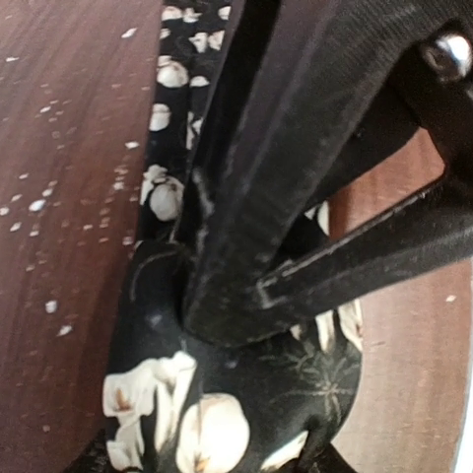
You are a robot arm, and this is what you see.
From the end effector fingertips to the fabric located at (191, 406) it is 0.042 meters.
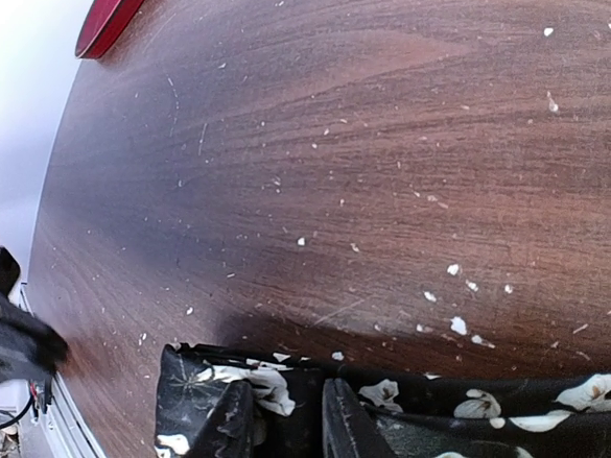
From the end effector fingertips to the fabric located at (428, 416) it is 0.040 meters.
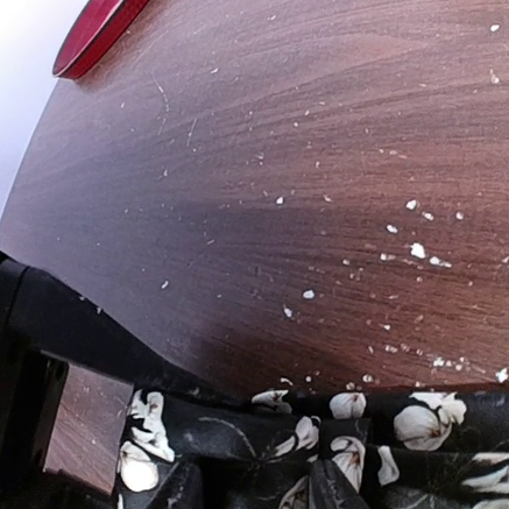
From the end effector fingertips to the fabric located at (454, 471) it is 0.051 meters.
